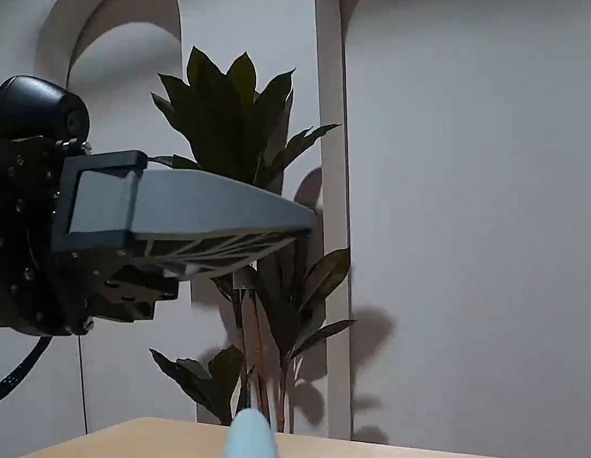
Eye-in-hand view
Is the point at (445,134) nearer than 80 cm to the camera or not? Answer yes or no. no
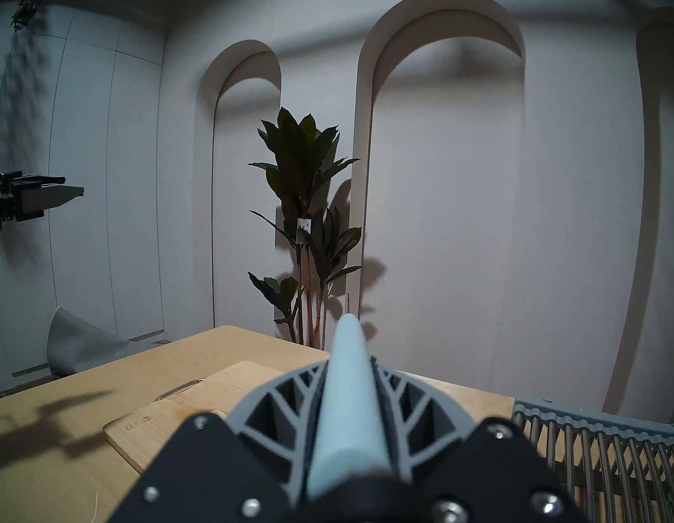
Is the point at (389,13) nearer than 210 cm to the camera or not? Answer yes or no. yes
